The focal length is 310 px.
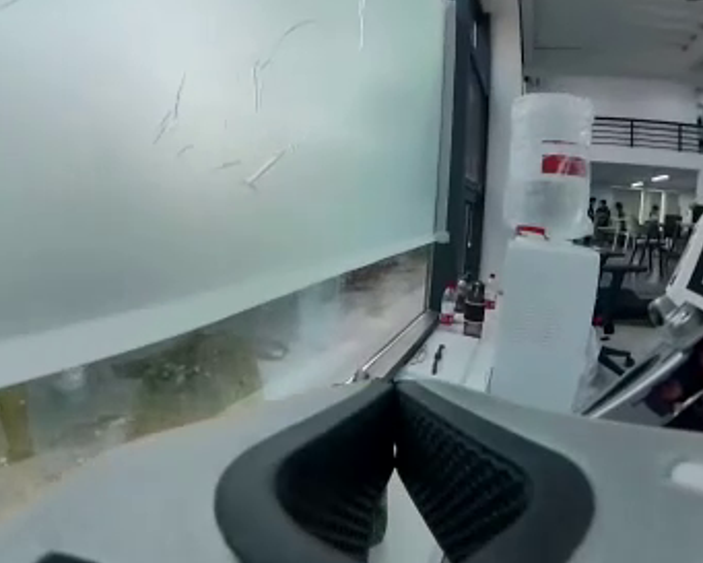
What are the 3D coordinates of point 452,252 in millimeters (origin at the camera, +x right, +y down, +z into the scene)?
(499, -137, 1481)

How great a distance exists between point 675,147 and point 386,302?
27.507 ft

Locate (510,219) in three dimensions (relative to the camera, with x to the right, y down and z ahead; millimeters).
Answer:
(526, -197, 933)

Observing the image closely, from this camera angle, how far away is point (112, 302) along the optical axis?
0.341 m

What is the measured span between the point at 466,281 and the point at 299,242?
977 millimetres

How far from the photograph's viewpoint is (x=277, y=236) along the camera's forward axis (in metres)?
0.569

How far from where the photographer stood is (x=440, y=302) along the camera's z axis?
1.532 m

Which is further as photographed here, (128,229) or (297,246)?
(297,246)

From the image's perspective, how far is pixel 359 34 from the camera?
0.637 m

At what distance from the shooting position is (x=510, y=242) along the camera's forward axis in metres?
0.879

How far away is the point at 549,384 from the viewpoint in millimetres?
891

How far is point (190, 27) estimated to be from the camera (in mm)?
318

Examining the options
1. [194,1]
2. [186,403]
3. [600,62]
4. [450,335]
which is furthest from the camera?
[600,62]

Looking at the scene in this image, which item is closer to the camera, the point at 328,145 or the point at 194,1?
the point at 194,1

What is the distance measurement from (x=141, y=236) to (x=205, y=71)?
0.794 ft

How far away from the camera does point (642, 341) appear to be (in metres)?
1.957

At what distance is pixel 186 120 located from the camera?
0.365 meters

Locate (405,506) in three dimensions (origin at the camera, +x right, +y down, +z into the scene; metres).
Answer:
(0.095, 0.454, 0.563)

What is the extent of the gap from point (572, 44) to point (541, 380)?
348.9 cm

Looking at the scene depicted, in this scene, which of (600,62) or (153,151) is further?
(600,62)

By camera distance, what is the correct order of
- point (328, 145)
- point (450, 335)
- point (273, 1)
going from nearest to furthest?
1. point (273, 1)
2. point (328, 145)
3. point (450, 335)

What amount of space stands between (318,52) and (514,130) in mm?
675

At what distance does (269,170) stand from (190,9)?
279 millimetres
